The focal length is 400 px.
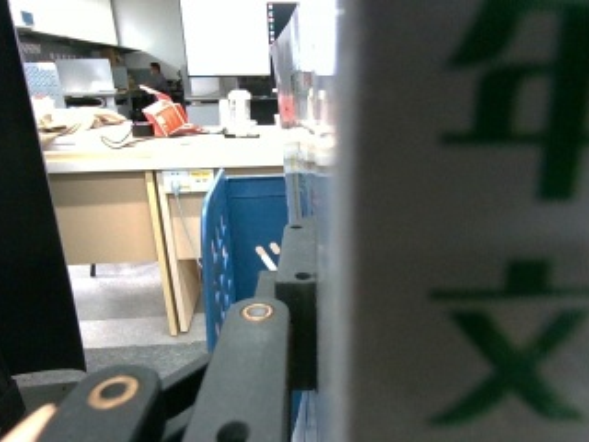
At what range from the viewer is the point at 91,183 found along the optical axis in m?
1.375

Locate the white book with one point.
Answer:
(521, 221)

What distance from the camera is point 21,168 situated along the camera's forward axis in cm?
99.7

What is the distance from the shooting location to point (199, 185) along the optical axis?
140.4 centimetres

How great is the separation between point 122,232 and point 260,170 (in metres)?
0.544

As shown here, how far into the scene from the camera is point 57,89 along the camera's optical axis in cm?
433.7

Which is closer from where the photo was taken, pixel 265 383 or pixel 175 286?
pixel 265 383

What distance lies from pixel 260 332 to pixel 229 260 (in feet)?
0.608

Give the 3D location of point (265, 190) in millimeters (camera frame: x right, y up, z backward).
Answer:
(-18, 19, -258)

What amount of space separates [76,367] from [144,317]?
0.534 m

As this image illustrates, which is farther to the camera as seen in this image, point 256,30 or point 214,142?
point 256,30

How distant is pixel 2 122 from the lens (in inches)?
37.62

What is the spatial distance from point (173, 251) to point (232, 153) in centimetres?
43.5

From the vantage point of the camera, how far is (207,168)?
1.384 m

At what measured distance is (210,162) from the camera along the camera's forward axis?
4.515 feet

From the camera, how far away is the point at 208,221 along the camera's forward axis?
0.619ft

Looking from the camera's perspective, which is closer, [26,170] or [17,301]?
[26,170]

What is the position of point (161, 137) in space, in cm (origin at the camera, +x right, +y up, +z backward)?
(-52.2, 33.0, -160.5)
